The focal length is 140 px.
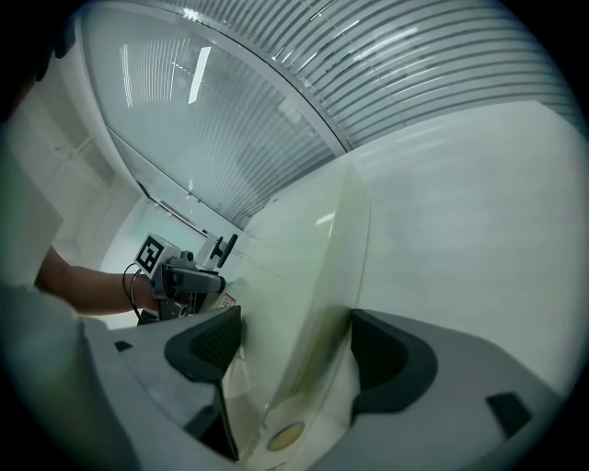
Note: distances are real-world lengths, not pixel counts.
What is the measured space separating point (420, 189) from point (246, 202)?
0.81 m

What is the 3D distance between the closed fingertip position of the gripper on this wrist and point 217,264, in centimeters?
87.3

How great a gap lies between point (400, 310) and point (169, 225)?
3.28 meters

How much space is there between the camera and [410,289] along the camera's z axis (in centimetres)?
8.1

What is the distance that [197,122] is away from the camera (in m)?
0.39

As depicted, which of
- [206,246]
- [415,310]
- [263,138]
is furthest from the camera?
[206,246]

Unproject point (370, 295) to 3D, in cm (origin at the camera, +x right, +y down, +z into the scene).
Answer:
(6.1, 4.7, 10.0)

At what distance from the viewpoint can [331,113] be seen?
27.1cm

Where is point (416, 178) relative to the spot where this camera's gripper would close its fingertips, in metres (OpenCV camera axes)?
(0.149, -0.122, 0.018)

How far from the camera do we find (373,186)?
172 mm

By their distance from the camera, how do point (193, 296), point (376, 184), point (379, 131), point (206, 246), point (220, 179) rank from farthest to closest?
point (206, 246) → point (220, 179) → point (379, 131) → point (193, 296) → point (376, 184)

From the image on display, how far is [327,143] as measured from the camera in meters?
0.32

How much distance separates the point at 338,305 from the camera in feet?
0.25

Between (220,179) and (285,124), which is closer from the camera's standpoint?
(285,124)

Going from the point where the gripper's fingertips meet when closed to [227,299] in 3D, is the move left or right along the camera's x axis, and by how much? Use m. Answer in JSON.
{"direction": "left", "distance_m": 0.055}

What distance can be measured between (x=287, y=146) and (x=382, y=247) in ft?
1.40

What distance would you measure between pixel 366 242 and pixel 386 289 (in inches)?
1.96

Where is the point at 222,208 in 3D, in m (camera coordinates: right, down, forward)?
(-0.550, -0.223, 0.978)

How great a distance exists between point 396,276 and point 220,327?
0.13 m

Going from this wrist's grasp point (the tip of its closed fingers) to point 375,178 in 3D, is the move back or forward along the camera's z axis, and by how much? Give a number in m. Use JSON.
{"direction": "forward", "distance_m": 0.072}

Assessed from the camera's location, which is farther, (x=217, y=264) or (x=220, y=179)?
(x=217, y=264)

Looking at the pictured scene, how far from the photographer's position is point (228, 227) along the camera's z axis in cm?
122.3

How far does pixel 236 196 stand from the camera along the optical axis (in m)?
0.77

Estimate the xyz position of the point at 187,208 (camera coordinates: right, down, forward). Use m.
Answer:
(-1.179, -0.322, 1.293)

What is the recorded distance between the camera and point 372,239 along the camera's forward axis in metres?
0.13

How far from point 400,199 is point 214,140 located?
64.8cm

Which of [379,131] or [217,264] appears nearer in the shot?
[379,131]
